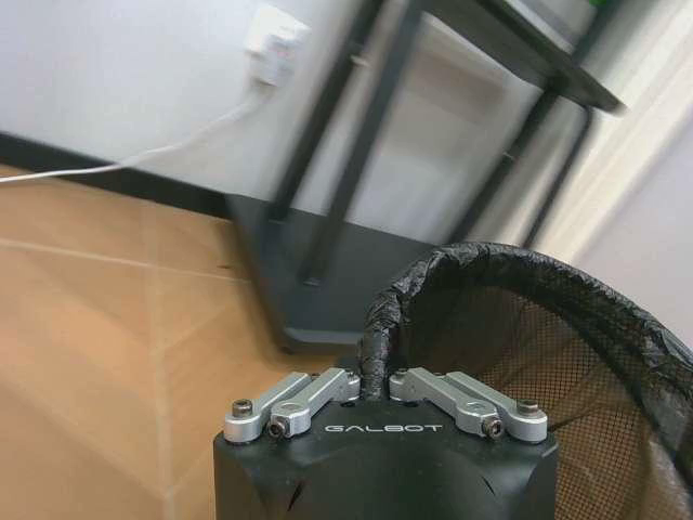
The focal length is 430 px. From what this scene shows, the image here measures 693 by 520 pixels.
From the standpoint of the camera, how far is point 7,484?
37.0 centimetres

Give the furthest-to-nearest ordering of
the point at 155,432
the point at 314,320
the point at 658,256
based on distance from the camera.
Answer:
the point at 658,256
the point at 314,320
the point at 155,432

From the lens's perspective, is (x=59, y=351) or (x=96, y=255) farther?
(x=96, y=255)

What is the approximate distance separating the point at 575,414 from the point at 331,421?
196mm

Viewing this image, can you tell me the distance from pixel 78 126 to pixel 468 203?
887mm

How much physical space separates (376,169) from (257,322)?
52.1cm

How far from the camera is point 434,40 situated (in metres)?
0.916

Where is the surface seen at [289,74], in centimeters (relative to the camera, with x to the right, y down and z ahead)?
(-11.8, -38.0, 84.4)

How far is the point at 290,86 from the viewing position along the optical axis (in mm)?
860

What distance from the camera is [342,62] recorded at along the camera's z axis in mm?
727

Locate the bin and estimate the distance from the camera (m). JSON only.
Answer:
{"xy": [541, 369], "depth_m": 0.276}

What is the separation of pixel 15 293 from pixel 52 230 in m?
0.165

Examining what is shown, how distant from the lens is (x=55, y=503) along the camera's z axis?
0.375 meters

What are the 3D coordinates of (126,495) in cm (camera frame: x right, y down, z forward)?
(-21.5, 22.3, 40.6)

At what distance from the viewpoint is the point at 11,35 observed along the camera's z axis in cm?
65.7

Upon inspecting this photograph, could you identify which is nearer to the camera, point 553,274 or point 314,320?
point 553,274

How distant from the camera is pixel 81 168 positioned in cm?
78.9

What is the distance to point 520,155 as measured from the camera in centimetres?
103.0
